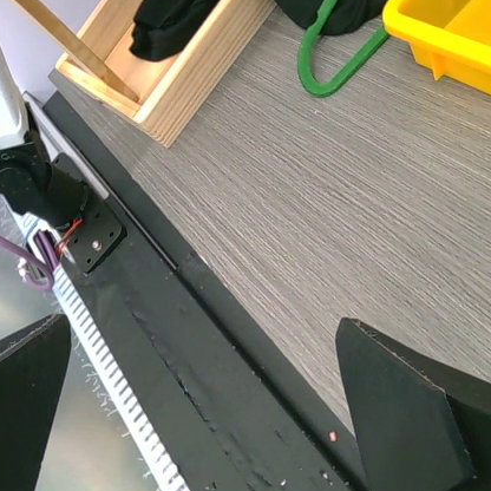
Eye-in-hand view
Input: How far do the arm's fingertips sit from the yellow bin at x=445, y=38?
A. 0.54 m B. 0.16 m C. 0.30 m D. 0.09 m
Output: C
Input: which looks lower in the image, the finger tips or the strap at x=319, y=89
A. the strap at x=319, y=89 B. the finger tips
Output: B
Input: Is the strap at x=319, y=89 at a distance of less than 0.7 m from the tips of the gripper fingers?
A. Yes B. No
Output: A
